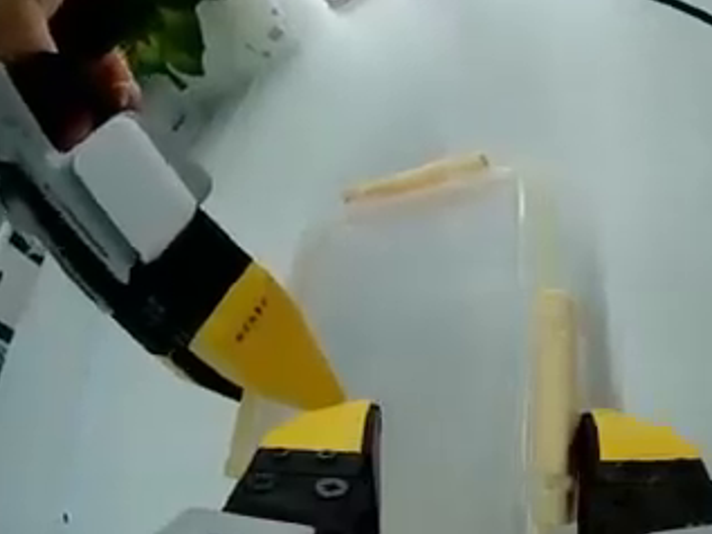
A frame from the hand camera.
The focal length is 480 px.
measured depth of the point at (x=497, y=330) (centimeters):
20
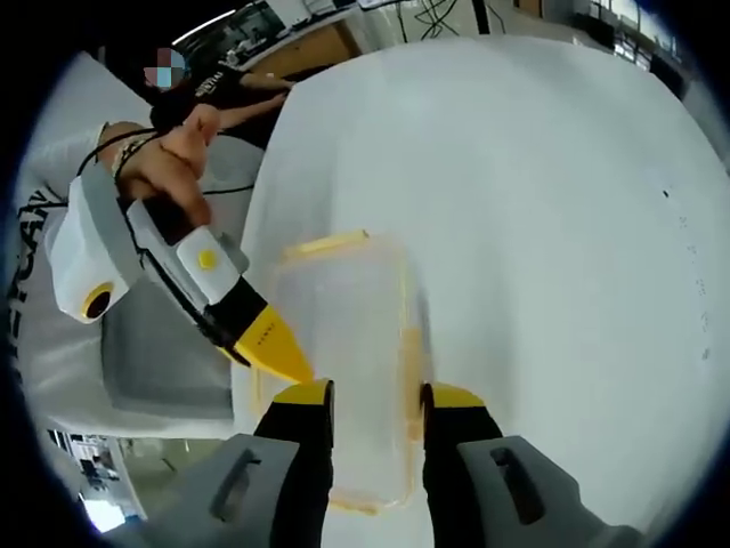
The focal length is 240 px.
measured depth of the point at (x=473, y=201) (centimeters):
21
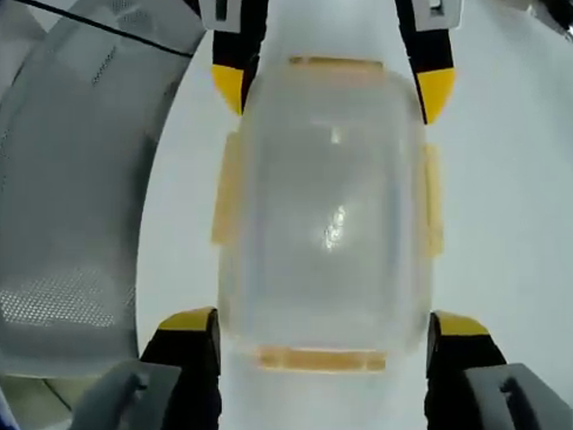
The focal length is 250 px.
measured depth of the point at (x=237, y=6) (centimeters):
9
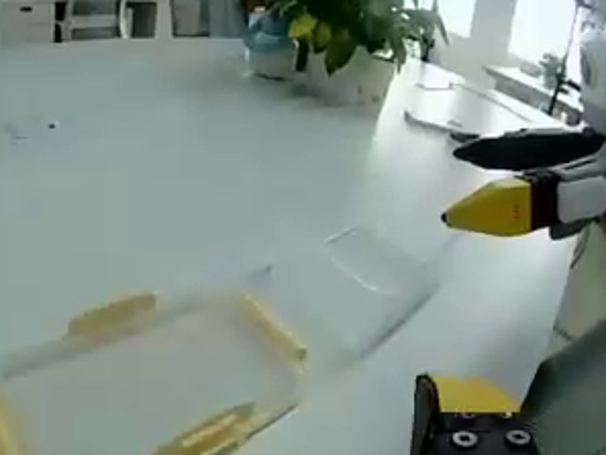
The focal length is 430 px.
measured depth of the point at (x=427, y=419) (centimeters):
10
